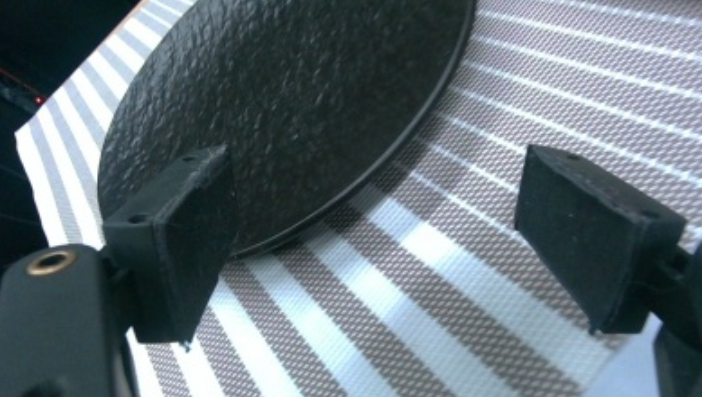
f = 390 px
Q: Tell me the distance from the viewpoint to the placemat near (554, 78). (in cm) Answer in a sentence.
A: The camera sees the placemat near (554, 78) at a depth of 13.4 cm.
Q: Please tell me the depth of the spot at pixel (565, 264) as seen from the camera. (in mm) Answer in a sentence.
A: The camera sees the spot at pixel (565, 264) at a depth of 84 mm.
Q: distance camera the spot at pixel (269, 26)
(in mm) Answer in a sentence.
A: From where the picture was taken, the spot at pixel (269, 26) is about 220 mm away.
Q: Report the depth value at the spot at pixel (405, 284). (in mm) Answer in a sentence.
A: From the lens, the spot at pixel (405, 284) is about 125 mm away.
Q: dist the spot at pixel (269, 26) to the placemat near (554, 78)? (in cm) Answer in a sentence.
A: The estimated distance from the placemat near (554, 78) to the spot at pixel (269, 26) is 15.5 cm.
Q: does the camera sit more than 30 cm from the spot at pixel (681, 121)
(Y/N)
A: N
